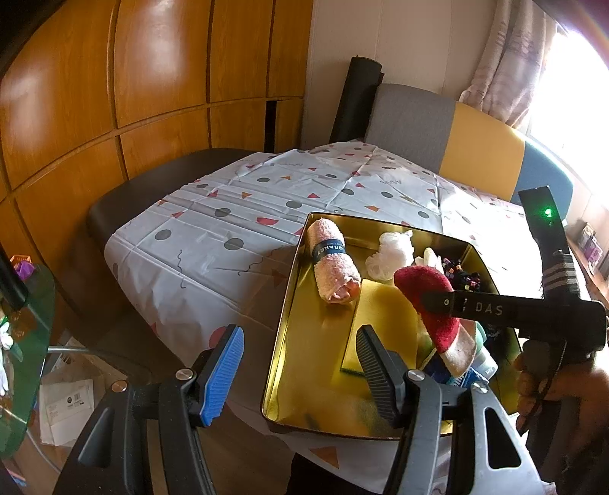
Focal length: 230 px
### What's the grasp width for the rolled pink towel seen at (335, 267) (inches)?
1.8 inches

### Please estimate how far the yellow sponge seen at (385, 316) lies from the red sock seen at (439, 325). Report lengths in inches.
2.3 inches

